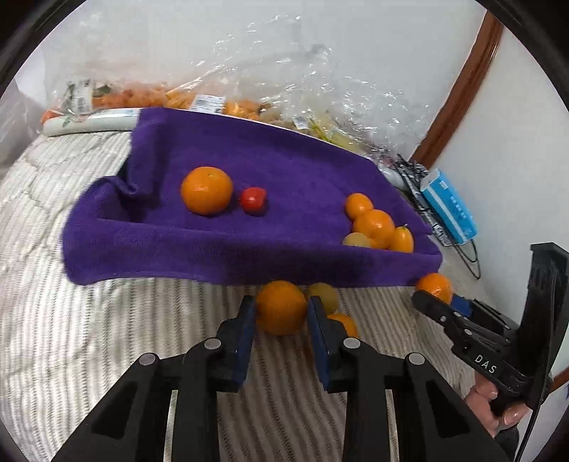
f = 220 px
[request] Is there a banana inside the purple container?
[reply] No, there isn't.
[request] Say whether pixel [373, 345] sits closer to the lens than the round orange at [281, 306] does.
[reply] No
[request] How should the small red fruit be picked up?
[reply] Gently, to avoid bruising it.
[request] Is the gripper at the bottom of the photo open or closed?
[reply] The gripper is partly open, with its black fingertips apart on either side of a round orange fruit.
